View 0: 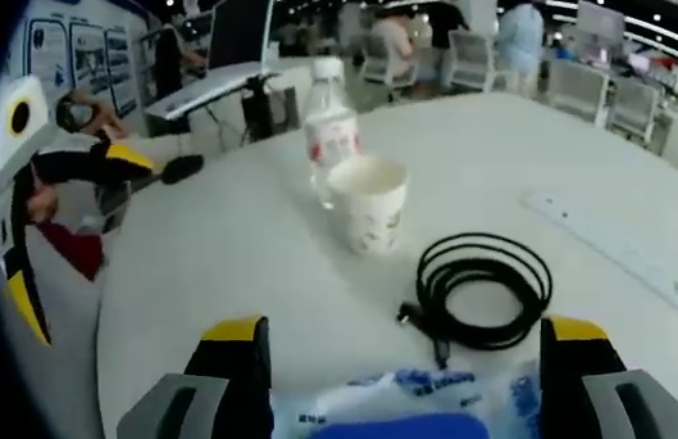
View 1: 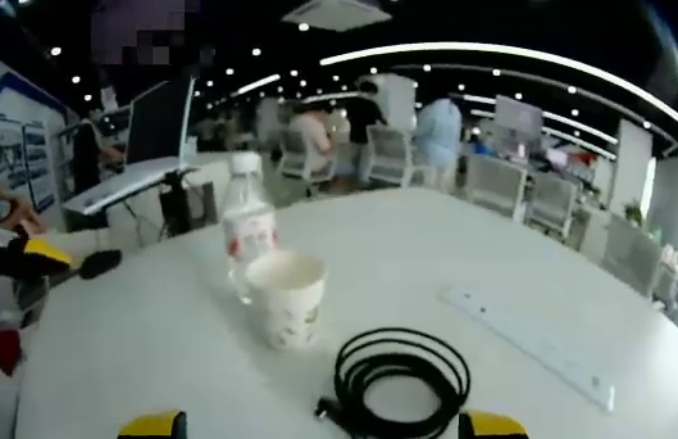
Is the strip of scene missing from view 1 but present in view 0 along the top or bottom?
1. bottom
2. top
1
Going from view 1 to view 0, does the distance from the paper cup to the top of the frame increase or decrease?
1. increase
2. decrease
2
